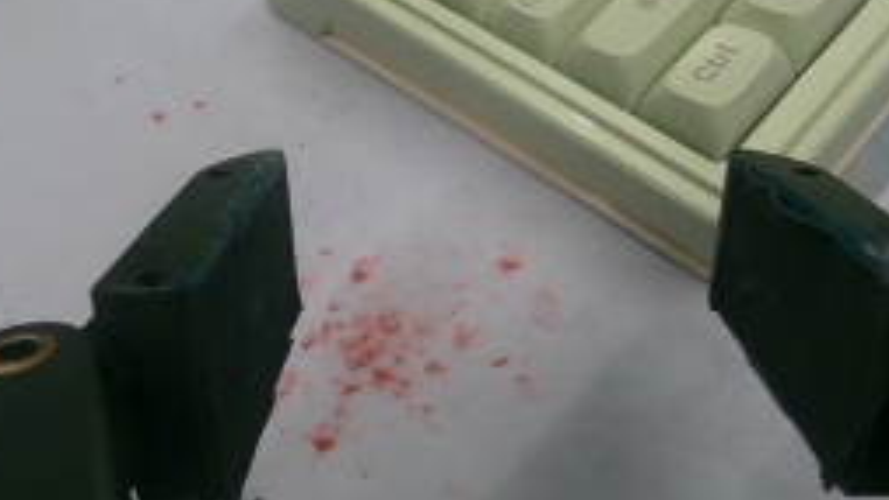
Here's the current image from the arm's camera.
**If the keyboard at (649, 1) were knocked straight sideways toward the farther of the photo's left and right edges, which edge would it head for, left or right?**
left

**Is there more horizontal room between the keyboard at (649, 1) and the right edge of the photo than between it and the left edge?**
no

